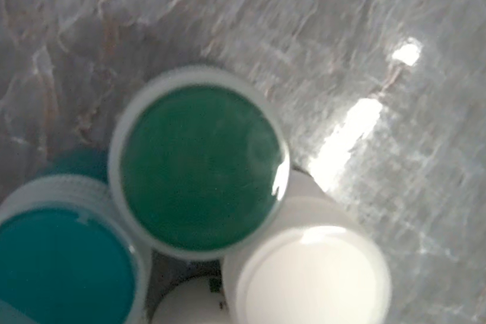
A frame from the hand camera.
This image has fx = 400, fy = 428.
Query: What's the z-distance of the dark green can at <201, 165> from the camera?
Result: Roughly 7.1cm from the viewpoint.
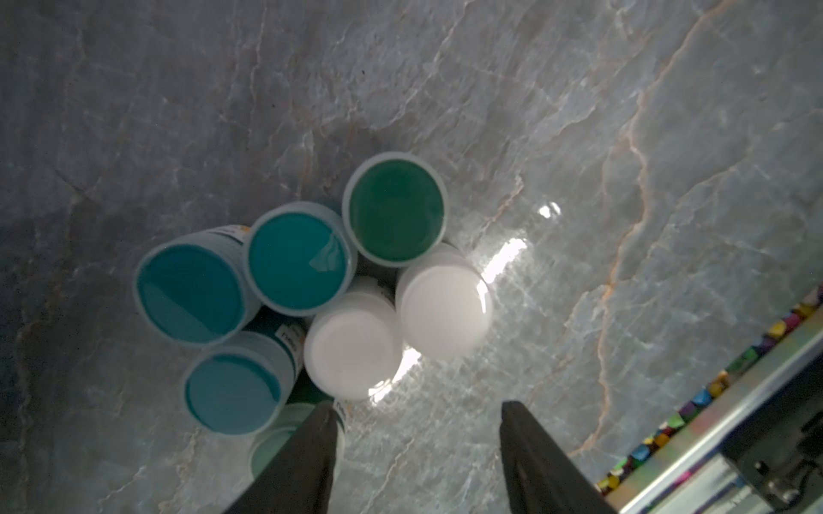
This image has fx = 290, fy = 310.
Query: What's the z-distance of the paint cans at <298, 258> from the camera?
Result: Roughly 8.8cm from the viewpoint.
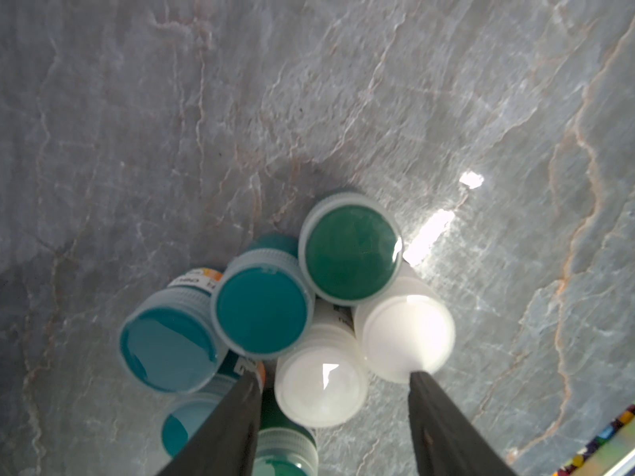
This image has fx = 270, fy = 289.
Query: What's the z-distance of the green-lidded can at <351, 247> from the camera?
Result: Roughly 8.2cm from the viewpoint.
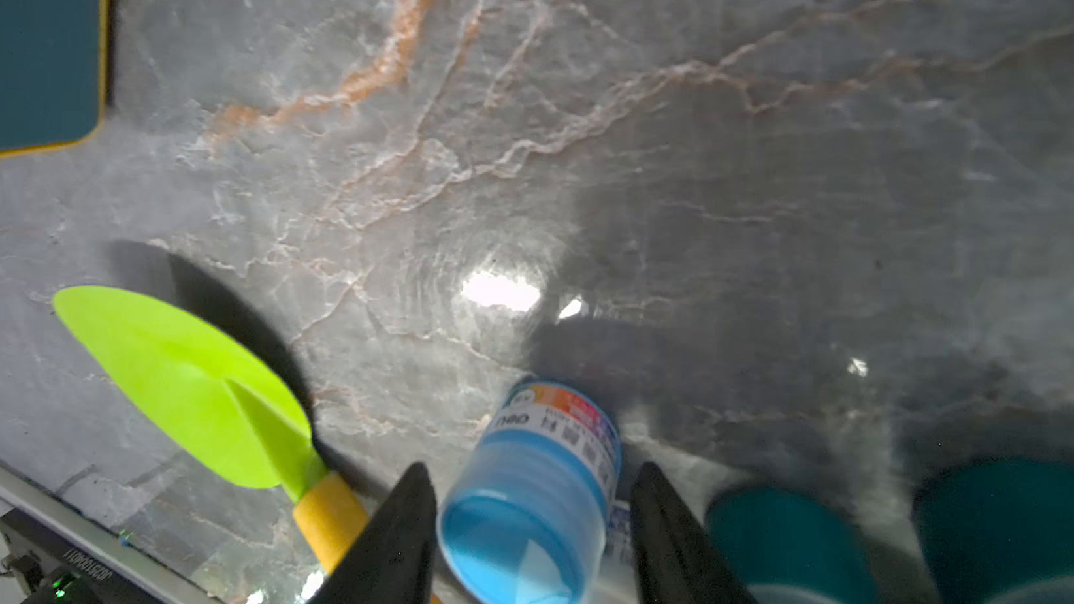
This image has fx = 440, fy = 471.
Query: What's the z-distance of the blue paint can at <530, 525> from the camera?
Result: Roughly 8.3cm from the viewpoint.
